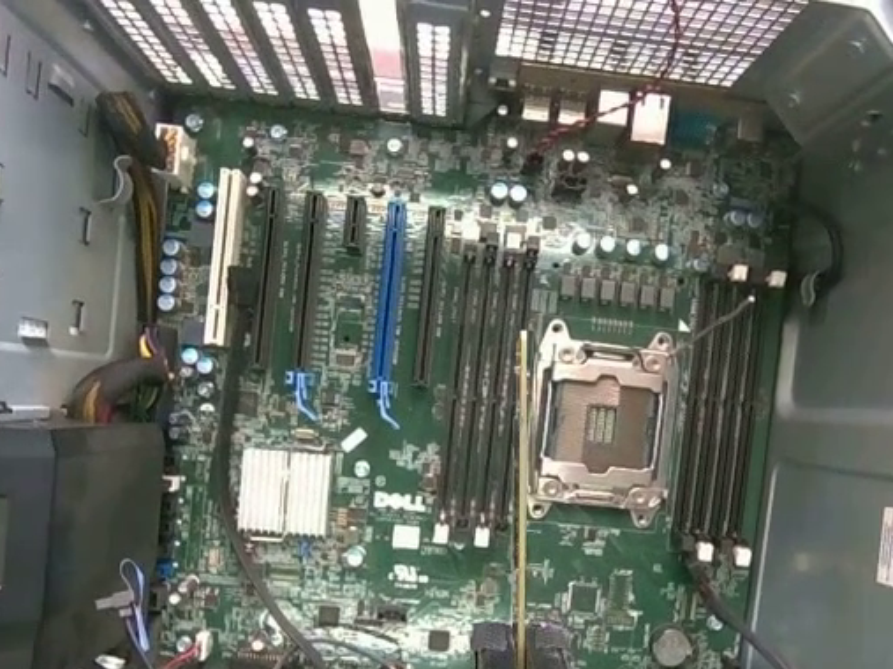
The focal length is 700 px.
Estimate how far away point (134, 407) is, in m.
0.327
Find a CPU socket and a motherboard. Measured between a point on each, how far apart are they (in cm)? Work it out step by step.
CPU socket: at (603, 395), depth ≈ 36.2 cm
Motherboard: at (411, 254), depth ≈ 35.5 cm
Difference across the image ≈ 12.3 cm
Depth difference = 36.2 - 35.5 = 0.7 cm
Straight-line distance = √(difference across the image² + depth difference²) = √(12.3² + 0.7²) = 12.3 cm
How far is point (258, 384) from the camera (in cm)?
35.4
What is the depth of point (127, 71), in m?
0.308
